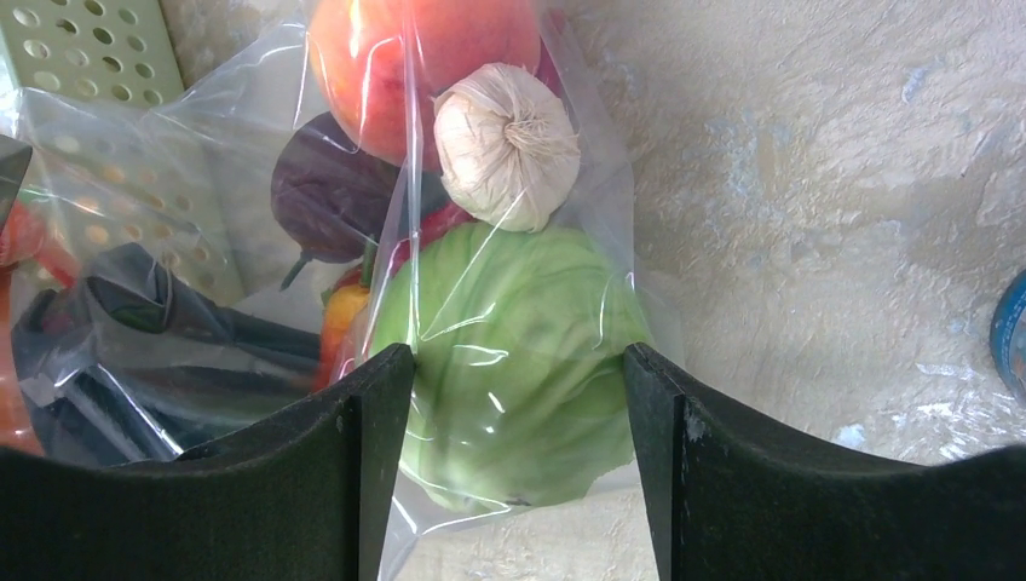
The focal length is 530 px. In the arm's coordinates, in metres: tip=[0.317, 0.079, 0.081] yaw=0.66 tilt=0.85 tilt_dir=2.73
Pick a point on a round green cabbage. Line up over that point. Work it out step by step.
Round green cabbage: at (518, 321)
Where the gripper would land: (517, 353)
Offset right in the image ≈ 0.005 m
Offset up in the image ≈ 0.011 m
Image right, in the arm's axes = (cos(yaw), sin(yaw)) = (cos(0.66), sin(0.66)) = (0.790, 0.613)
Image up, in the arm's axes = (-sin(yaw), cos(yaw)) = (-0.613, 0.790)
Move = offset right × image right + offset up × image up = 0.005 × (0.790, 0.613) + 0.011 × (-0.613, 0.790) = (-0.003, 0.012) m
Goal = tip + move = (0.317, 0.079) + (-0.003, 0.012) = (0.314, 0.091) m
Length of the move = √((-0.003)² + 0.012²) = 0.012 m
Lined up already (within 0.02 m)? 0.012 < 0.02, so yes
